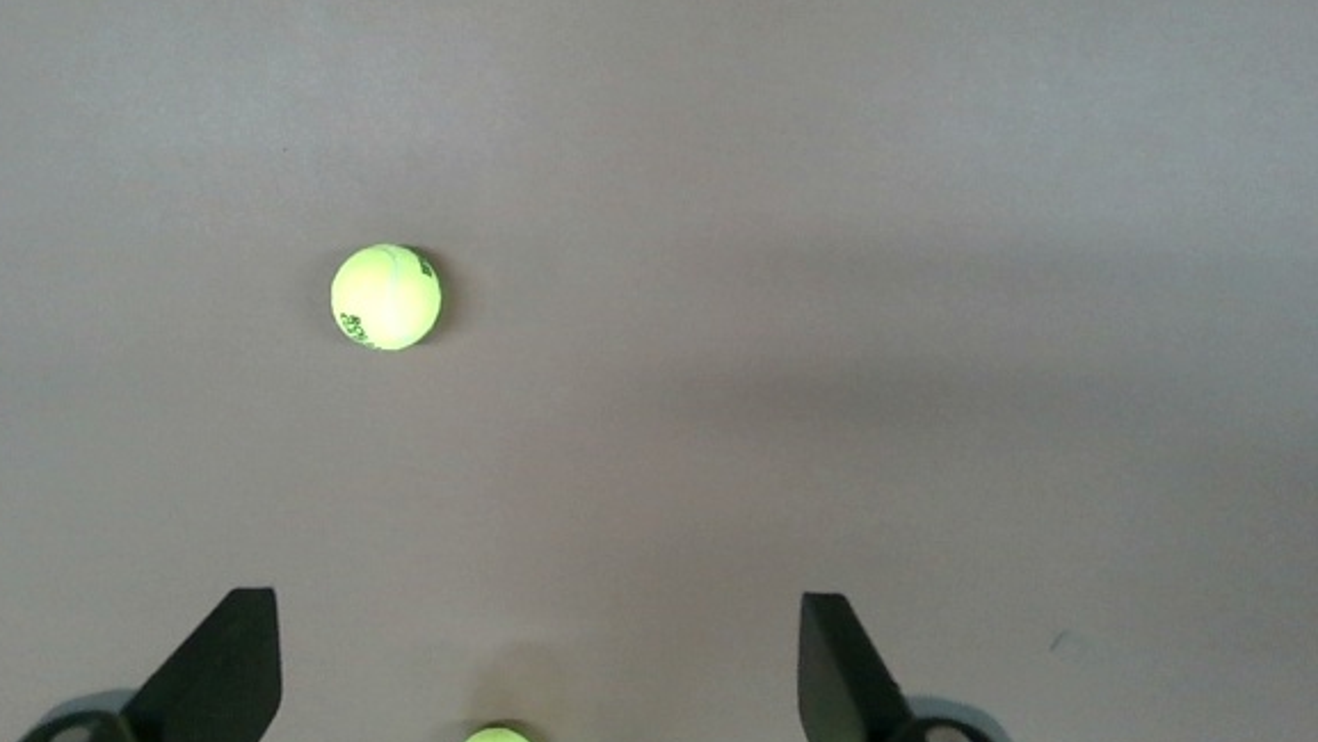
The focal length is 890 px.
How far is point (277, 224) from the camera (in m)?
0.595
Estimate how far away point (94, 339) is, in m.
0.606
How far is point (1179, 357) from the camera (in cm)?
61.5
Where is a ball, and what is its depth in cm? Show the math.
Pixel: (387, 286)
Edges: (332, 297), (439, 297)
Apparent size = 439 - 332 = 107 px
Actual size ≈ 6.6 cm
Depth = focal length * actual size / apparent size = 890 * 6.6 / 107 = 54.9 cm
